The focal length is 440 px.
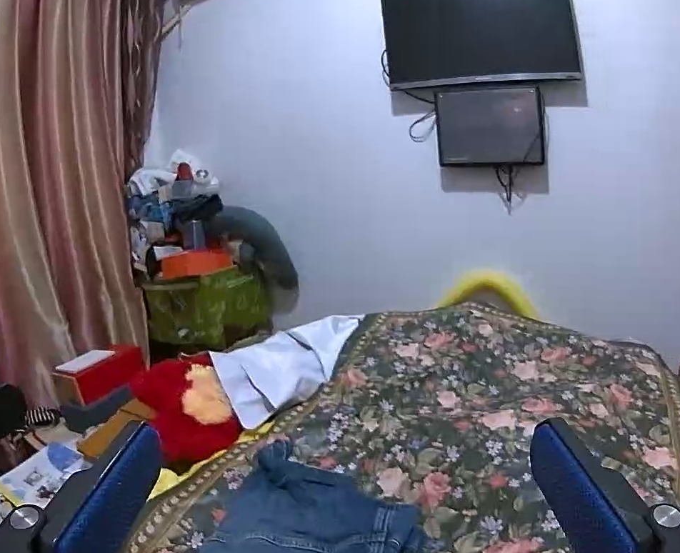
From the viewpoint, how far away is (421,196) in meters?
1.72

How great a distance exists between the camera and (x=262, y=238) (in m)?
1.88

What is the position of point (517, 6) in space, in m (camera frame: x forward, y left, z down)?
(1.296, -0.646, -1.000)

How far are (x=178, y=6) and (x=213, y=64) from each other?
51.5 centimetres

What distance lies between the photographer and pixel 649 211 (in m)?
1.32

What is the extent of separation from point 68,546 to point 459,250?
172.3cm

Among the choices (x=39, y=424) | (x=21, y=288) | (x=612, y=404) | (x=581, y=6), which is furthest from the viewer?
(x=21, y=288)

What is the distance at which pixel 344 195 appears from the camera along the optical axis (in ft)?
6.09

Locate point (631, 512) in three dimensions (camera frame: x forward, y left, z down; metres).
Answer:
(0.068, -0.062, 0.049)

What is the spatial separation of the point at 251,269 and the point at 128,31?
145.4 centimetres

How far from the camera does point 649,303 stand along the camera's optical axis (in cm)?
138.4

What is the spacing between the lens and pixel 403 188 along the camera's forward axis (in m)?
1.74

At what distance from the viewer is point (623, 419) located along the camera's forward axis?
0.57m

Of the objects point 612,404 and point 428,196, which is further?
point 428,196

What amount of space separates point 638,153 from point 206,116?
1.97 metres

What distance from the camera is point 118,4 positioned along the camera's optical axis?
1.78 m

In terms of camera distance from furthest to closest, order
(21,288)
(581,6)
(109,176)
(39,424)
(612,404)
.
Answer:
(109,176) → (21,288) → (581,6) → (39,424) → (612,404)

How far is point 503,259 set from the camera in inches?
64.06

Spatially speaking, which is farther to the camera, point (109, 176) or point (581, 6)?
point (109, 176)

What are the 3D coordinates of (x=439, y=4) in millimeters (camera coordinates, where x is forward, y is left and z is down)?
(1423, -377, -1046)

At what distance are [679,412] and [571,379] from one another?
0.24 m

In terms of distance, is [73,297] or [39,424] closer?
[39,424]

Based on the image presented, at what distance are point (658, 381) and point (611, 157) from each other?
40.02 inches
